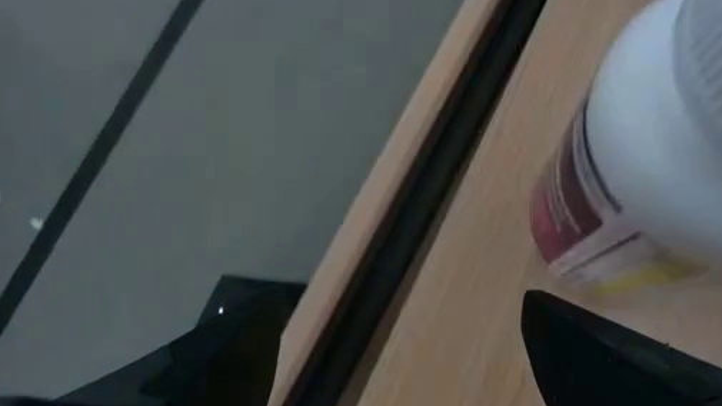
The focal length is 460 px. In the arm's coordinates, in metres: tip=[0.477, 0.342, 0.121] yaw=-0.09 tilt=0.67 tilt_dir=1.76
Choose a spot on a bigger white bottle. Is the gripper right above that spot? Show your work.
Bigger white bottle: pixel (709, 130)
Spot straight below the gripper: (437, 337)
Error right in the picture ≈ 0.057 m
Error up in the picture ≈ 0.027 m
Picture right, in the arm's axes = (cos(yaw), sin(yaw)) = (cos(-0.09), sin(-0.09)) = (0.996, -0.090)
Picture up, in the arm's axes = (-sin(yaw), cos(yaw)) = (0.090, 0.996)
Move = error right × picture right + error up × picture up = 0.057 × (0.996, -0.090) + 0.027 × (0.090, 0.996) = (0.059, 0.022) m
New position = tip + move = (0.477, 0.342) + (0.059, 0.022) = (0.536, 0.364) m
Distance to move = √(0.059² + 0.022²) = 0.063 m
Lined up (within 0.02 m)? 0.063 ≥ 0.02, so no
